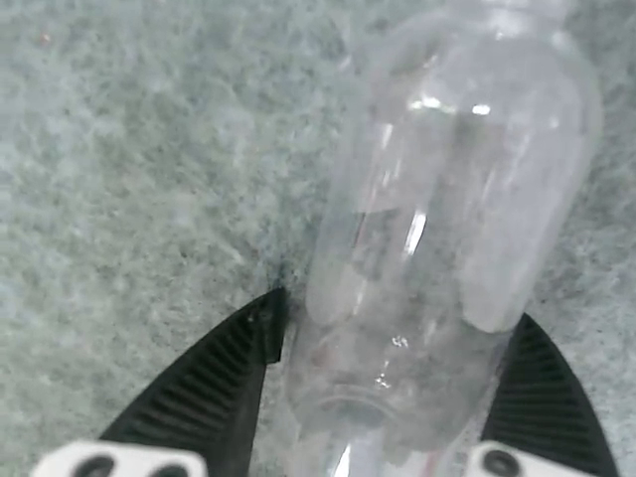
<question>Give the depth of pixel 536,378 relative to the camera. Round it.</question>
<answer>4 inches.</answer>
<question>Estimate the camera's range to pixel 324,197. Round it.</question>
<answer>4 inches.</answer>
<question>Camera-to-pixel 366,75 range? Round it.</question>
<answer>4 inches.</answer>
<question>If I'm looking through this camera, how far away is pixel 352,274? Round it.</question>
<answer>4 inches.</answer>
<question>Give the 3D distance separating pixel 93,243 and pixel 52,34. Round it.</question>
<answer>2 inches.</answer>
<question>Quick one: depth of pixel 93,243? Round it.</question>
<answer>4 inches.</answer>
<question>How far into the scene is pixel 52,34, counting from the camera? Round it.</question>
<answer>4 inches.</answer>
